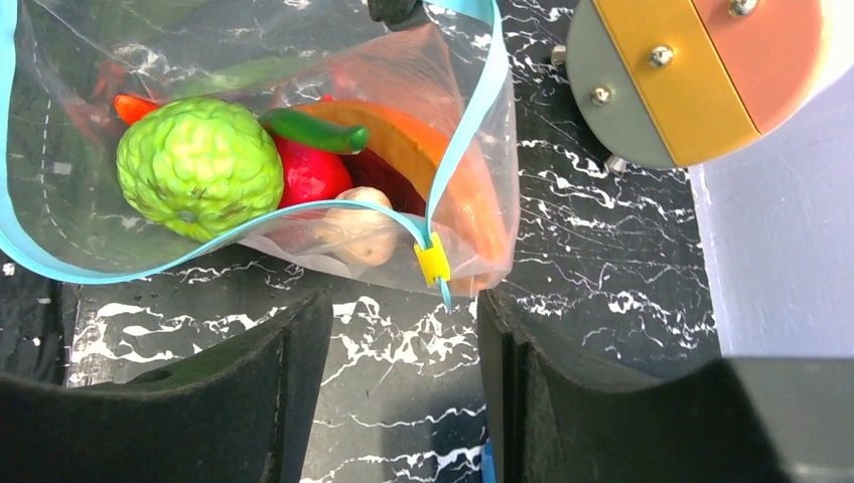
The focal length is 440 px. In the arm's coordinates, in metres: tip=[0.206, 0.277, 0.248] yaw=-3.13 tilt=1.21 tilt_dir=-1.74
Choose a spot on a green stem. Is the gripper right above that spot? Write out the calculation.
Green stem: pixel (339, 140)
Spot straight below the gripper: (287, 343)
Offset right in the picture ≈ -0.020 m (measured in the arm's xy plane; from this camera angle, the point appears right of the landing spot)
Offset up in the picture ≈ 0.065 m
Picture right, in the arm's axes = (cos(yaw), sin(yaw)) = (cos(-3.13), sin(-3.13)) = (-1.000, -0.012)
Picture up, in the arm's axes = (-sin(yaw), cos(yaw)) = (0.012, -1.000)
Move = offset right · picture right + offset up · picture up = -0.020 · (-1.000, -0.012) + 0.065 · (0.012, -1.000) = (0.021, -0.065) m
New position = tip + move = (0.206, 0.277) + (0.021, -0.065) = (0.227, 0.212) m
Length of the move = √(0.021² + (-0.065)²) = 0.068 m
Lined up (within 0.02 m)? 0.068 ≥ 0.02, so no
